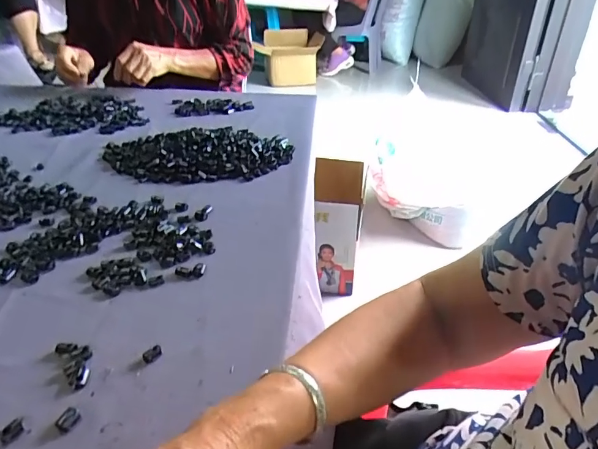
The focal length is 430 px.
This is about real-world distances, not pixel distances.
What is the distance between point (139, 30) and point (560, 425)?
108.9cm

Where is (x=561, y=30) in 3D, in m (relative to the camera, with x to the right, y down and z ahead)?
(1.388, -1.023, 2.150)

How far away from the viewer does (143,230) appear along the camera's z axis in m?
0.519

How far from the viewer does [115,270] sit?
1.524 feet

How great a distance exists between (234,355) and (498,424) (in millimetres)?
215

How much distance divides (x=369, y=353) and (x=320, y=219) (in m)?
0.769

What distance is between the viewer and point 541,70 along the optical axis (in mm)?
2295

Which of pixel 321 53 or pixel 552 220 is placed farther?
pixel 321 53

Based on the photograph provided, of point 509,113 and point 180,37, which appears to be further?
point 509,113

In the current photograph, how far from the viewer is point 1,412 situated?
0.336 m

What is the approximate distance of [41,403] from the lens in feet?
1.123

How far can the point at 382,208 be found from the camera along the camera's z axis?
1.549 m

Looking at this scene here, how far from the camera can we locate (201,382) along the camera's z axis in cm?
35.5

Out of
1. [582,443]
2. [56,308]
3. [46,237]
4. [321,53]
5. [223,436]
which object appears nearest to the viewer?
[582,443]

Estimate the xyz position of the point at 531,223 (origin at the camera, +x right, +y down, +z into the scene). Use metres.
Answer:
(0.148, -0.001, 0.261)

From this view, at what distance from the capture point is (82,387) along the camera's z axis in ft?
1.153

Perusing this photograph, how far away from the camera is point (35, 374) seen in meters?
0.364

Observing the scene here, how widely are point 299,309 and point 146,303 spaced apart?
147 millimetres

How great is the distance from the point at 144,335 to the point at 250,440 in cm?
19.0

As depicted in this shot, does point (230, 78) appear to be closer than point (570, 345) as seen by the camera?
No

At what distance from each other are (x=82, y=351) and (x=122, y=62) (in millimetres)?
693

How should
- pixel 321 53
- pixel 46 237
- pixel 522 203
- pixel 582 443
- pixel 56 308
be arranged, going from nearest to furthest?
pixel 582 443 → pixel 56 308 → pixel 46 237 → pixel 522 203 → pixel 321 53

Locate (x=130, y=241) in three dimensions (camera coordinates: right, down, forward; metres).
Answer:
(-0.190, 0.019, 0.507)
